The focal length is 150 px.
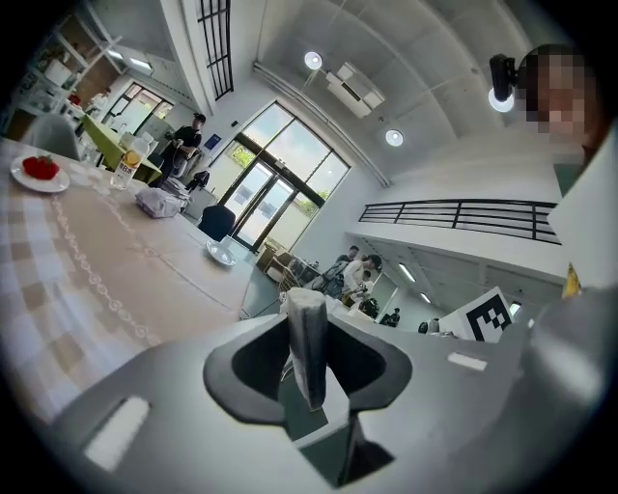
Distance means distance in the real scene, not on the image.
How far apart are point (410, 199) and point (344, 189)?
6.886 ft

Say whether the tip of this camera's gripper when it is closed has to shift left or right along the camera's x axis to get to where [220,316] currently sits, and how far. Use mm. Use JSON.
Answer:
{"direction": "left", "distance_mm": 176}

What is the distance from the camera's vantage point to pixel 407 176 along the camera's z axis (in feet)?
13.45

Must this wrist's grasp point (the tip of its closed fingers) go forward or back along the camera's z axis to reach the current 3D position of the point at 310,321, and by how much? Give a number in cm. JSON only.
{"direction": "back", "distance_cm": 2.5}

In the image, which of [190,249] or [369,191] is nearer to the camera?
[190,249]

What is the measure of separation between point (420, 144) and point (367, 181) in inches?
86.56

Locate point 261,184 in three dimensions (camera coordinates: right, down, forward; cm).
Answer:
(-142.8, -180.6, 405.1)

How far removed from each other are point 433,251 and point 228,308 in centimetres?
354.7

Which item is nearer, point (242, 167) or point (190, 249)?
point (190, 249)

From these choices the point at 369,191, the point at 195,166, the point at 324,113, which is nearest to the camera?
the point at 195,166

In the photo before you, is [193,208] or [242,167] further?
[242,167]

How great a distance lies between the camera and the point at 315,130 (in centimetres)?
397.9

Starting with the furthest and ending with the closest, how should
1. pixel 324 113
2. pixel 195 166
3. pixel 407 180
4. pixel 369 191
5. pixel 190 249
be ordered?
pixel 369 191
pixel 407 180
pixel 324 113
pixel 195 166
pixel 190 249

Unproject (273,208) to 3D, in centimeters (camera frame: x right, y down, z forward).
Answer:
(-108.8, -112.0, 434.3)

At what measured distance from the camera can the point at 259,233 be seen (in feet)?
14.14

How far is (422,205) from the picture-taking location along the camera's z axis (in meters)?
3.14

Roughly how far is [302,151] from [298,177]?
85.1 cm

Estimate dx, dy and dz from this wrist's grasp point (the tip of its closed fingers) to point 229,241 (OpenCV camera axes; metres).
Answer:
(-2.146, -0.147, 3.515)

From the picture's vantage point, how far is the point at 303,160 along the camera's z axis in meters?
4.25

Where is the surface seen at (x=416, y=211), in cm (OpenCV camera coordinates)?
(276.9, -86.4, 322.0)

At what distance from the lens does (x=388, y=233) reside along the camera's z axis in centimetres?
352.4

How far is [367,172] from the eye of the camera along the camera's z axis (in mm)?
4776

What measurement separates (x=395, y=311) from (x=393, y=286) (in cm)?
109.1

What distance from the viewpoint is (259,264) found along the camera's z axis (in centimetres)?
347.5

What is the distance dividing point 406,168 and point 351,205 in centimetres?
254.1

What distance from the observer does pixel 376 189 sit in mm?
4962

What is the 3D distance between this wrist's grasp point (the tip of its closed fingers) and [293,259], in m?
3.51
